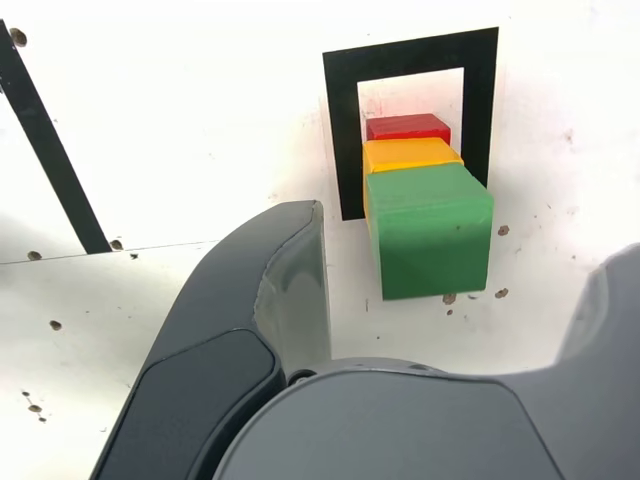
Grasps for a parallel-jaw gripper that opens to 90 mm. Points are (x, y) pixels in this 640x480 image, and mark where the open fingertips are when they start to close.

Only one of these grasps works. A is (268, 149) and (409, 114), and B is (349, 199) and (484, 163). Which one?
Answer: B

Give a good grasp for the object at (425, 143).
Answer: [[333, 232], [503, 231]]

